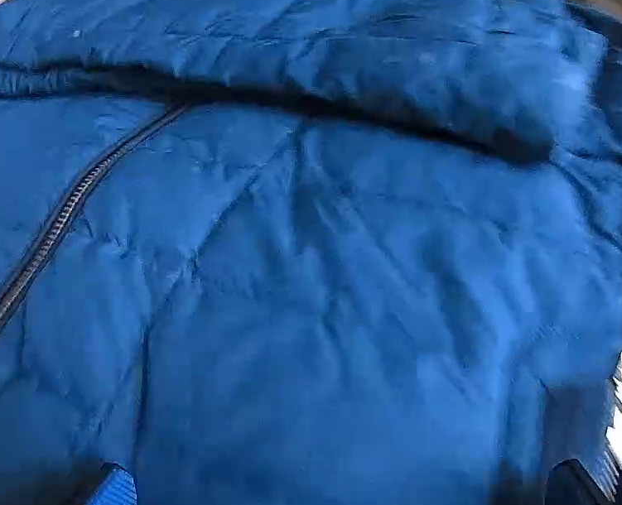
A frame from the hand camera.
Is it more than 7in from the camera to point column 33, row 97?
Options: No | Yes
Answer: Yes
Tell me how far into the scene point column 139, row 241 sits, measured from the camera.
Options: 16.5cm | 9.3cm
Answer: 16.5cm
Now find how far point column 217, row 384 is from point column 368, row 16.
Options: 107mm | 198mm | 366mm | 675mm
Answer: 198mm
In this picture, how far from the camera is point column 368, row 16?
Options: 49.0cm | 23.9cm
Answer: 23.9cm
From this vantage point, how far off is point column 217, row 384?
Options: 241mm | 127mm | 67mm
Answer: 127mm
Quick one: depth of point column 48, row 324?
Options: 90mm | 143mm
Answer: 143mm
